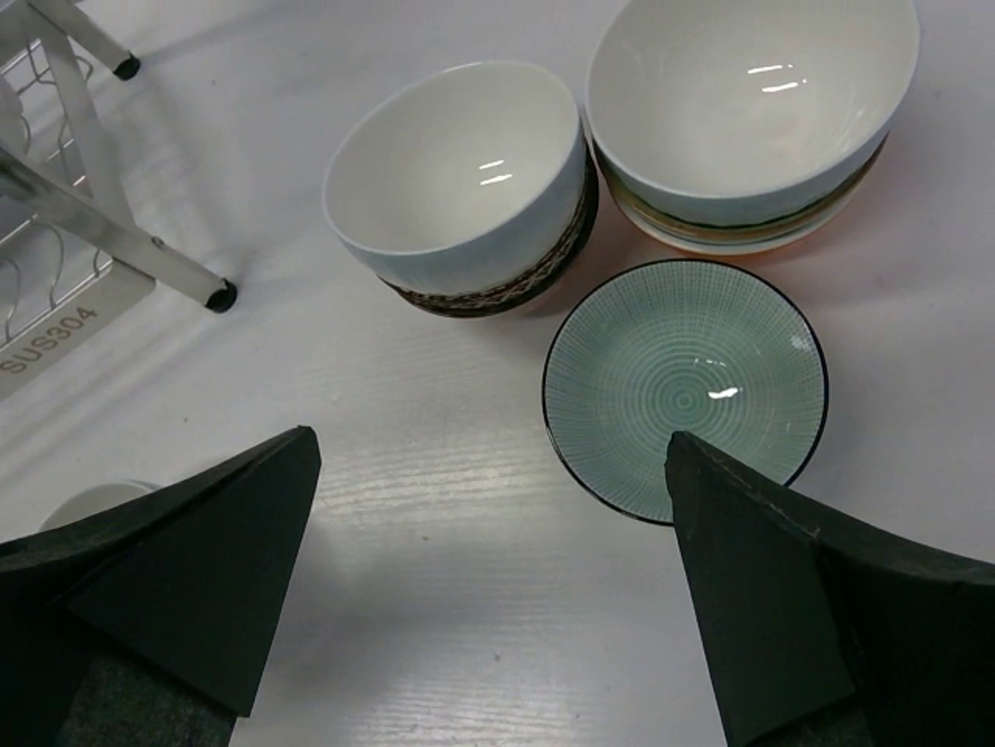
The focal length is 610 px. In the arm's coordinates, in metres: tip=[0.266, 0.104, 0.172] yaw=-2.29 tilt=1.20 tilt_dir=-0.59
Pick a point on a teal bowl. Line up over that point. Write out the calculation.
Teal bowl: at (692, 346)
Where the gripper would land: (580, 491)
Offset right in the image ≈ 0.047 m
Offset up in the image ≈ 0.066 m
Image right, in the arm's axes = (cos(yaw), sin(yaw)) = (cos(-2.29), sin(-2.29)) = (-0.659, -0.752)
Image up, in the arm's axes = (-sin(yaw), cos(yaw)) = (0.752, -0.659)
Move = offset right × image right + offset up × image up = 0.047 × (-0.659, -0.752) + 0.066 × (0.752, -0.659) = (0.019, -0.079) m
Target = tip + move = (0.266, 0.104) + (0.019, -0.079) = (0.285, 0.025) m
Distance to move = √(0.019² + (-0.079)²) = 0.081 m
Lined up before moving (within 0.02 m)? 0.081 ≥ 0.02, so no
